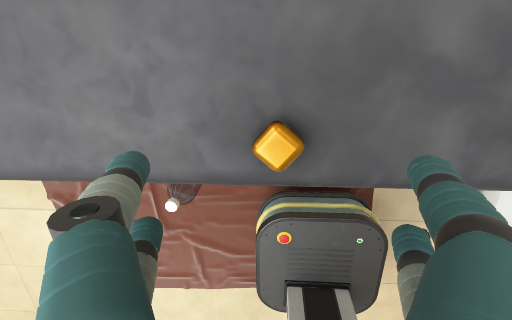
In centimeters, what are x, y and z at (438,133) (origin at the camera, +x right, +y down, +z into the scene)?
(14.0, -2.0, 19.8)

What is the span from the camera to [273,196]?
38.17 inches

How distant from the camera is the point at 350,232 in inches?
32.44

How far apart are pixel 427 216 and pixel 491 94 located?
0.167m

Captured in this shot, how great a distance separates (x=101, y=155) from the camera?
0.227m

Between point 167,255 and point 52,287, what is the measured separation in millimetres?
1324

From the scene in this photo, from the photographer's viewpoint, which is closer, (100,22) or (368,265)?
(100,22)

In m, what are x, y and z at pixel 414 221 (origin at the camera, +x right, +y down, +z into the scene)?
(0.659, 0.256, 1.071)

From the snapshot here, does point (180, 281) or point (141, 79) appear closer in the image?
point (141, 79)

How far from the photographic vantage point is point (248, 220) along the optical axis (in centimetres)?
112.7

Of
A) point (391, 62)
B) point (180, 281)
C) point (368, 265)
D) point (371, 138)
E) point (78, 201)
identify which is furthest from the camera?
point (180, 281)

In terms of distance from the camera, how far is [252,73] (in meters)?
0.191

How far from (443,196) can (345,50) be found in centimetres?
13.4

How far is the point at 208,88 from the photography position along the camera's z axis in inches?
7.79

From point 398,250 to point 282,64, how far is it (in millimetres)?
139

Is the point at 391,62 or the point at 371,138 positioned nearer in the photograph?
the point at 391,62

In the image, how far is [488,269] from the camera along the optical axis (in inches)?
1.98

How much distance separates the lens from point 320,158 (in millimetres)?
213

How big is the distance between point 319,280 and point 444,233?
3.111ft

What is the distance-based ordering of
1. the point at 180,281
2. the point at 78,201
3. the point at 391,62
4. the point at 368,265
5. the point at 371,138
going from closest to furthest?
the point at 78,201 < the point at 391,62 < the point at 371,138 < the point at 368,265 < the point at 180,281

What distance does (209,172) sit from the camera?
0.745 ft

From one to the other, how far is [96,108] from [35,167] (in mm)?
92

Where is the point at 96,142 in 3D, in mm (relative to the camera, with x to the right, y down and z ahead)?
(-138, -15, 222)
